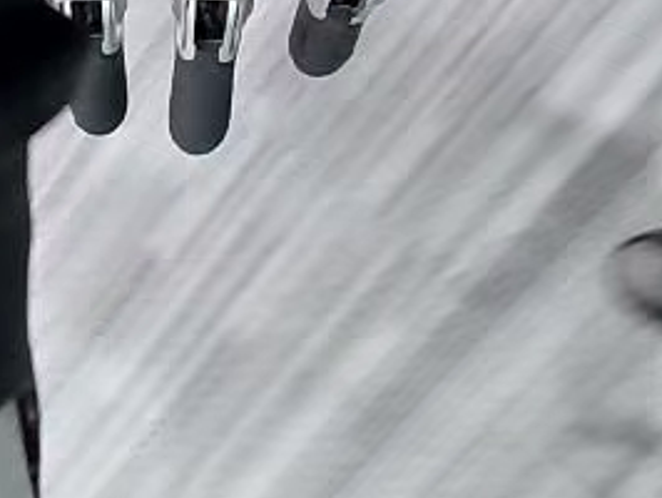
[request] Please compare the spot at pixel (518,158) and the spot at pixel (53,18) and say which is nearer to the camera.
[reply] the spot at pixel (53,18)
[request] I'd like the distance from the camera to the spot at pixel (187,377). [m]
[reply] around 0.643 m
[request] Which is at less depth: the spot at pixel (33,80) or the spot at pixel (548,494)?
[reply] the spot at pixel (33,80)
[request] Compute the norm of the vector from the spot at pixel (610,275) to the spot at pixel (53,18). [m]
[reply] around 0.548 m
[request] Along the viewing direction, how far away is the spot at pixel (304,192), in m?
[reply] around 0.611 m
[request] Estimate, in the real 3D scene, the distance from the spot at pixel (304,192) to the spot at pixel (187,377). [m]
[reply] around 0.186 m
